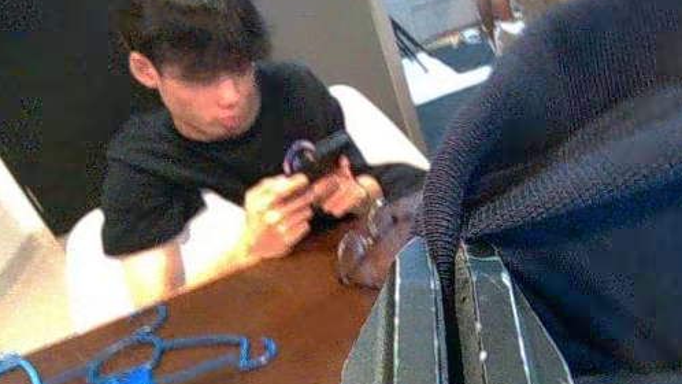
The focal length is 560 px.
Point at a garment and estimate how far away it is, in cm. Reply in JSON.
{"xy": [160, 170], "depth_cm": 79.9}
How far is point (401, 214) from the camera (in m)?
0.71
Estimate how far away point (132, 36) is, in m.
0.70
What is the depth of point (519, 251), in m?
0.10
